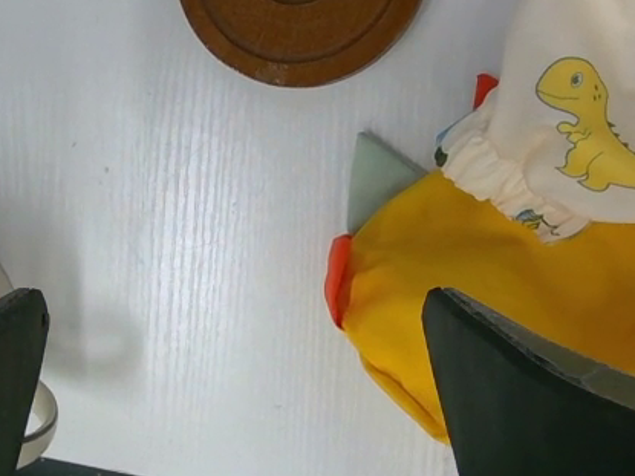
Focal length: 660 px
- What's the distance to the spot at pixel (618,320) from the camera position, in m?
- It's roughly 0.279 meters from the lens.
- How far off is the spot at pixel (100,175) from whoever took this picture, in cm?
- The camera is 31.5 centimeters from the spot at pixel (100,175).
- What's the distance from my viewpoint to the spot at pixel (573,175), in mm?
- About 225 millimeters.
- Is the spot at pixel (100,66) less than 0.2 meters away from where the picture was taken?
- Nope.
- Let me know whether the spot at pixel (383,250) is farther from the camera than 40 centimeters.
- Nope.
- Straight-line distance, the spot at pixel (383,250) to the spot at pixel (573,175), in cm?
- My estimate is 8.2 centimeters.
